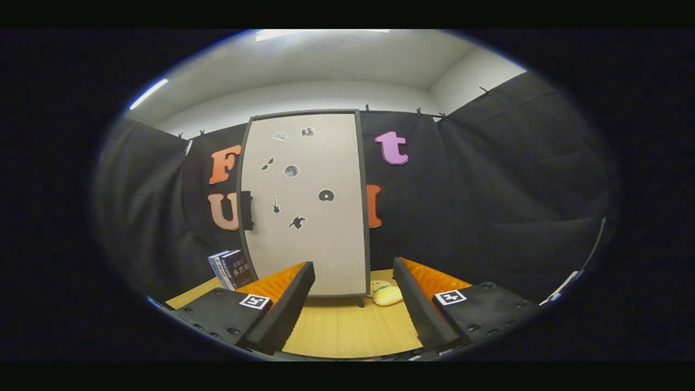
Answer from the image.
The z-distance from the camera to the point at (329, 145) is 0.526 m.
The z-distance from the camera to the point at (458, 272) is 0.993 m.
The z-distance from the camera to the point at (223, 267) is 0.589 m.
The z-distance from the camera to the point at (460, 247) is 1.009 m.
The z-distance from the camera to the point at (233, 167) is 1.010 m.
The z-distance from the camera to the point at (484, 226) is 0.872 m.
